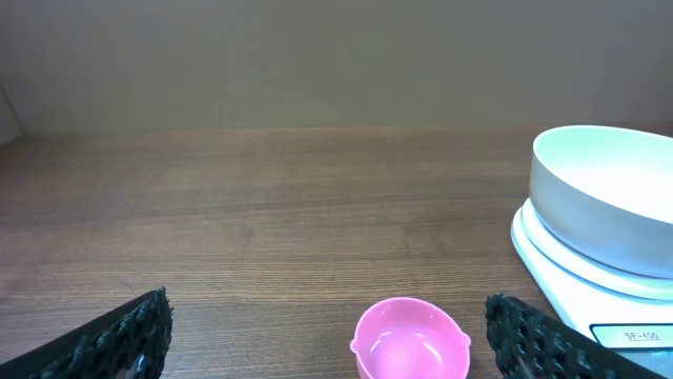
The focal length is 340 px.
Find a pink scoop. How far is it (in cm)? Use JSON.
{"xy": [410, 343], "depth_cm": 25.4}
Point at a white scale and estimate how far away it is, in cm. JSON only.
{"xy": [613, 303], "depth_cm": 26.3}
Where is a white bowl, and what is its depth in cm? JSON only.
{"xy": [602, 172], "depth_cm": 34.3}
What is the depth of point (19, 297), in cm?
29.9
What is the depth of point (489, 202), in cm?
41.5
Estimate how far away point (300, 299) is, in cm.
29.6
